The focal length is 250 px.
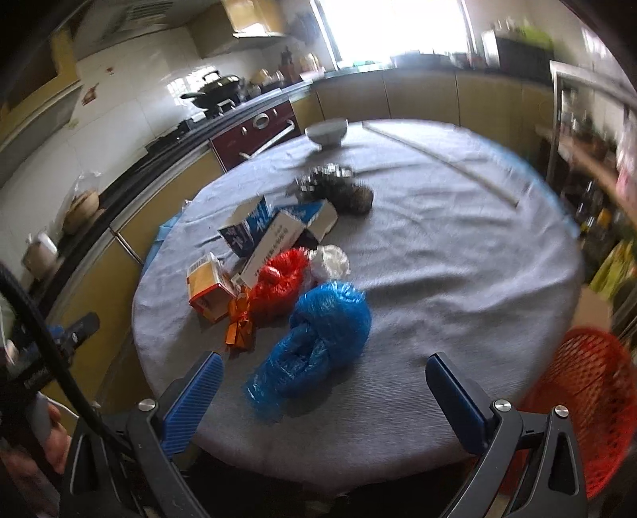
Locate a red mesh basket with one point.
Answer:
(586, 394)

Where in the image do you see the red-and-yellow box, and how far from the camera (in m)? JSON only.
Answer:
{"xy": [208, 285], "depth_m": 0.267}

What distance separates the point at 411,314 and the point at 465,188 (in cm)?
25.3

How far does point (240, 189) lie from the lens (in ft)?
1.826

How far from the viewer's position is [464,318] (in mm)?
201

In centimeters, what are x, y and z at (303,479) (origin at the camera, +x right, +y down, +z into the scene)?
(-1.6, 16.5, 15.5)

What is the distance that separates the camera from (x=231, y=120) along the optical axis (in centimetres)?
69.5

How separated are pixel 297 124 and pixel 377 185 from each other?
95.1 centimetres

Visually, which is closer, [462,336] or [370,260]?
[462,336]

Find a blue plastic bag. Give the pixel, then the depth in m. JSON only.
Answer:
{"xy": [318, 334], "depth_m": 0.182}

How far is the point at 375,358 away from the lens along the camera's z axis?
8.20 inches

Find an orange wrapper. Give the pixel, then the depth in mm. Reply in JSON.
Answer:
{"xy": [239, 327], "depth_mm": 243}

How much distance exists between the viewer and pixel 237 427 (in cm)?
19.5

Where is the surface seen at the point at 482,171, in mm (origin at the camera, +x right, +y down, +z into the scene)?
(292, -199, 343)

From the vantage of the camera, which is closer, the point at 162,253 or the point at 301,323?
the point at 301,323

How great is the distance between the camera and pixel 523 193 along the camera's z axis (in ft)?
0.892

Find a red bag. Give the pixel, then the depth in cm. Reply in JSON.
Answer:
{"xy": [280, 280], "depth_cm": 24.9}

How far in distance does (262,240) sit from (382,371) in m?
0.209

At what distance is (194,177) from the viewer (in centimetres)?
61.9

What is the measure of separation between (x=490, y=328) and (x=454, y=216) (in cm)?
17.4

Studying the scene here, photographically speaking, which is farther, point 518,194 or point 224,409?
point 518,194

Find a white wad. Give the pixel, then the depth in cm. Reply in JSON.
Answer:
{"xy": [332, 259], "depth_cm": 26.4}

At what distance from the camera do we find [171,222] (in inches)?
21.66
